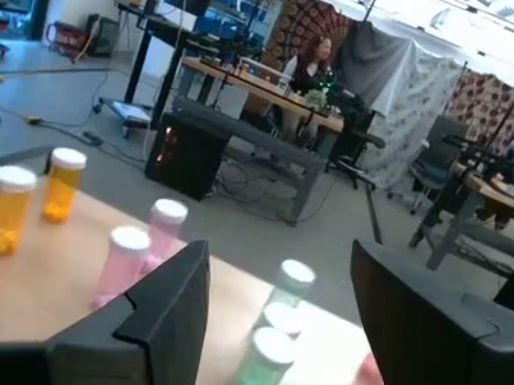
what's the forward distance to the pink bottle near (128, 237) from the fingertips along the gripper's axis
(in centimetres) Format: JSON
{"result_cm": 14.2}
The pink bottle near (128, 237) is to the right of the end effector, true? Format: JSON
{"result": false}
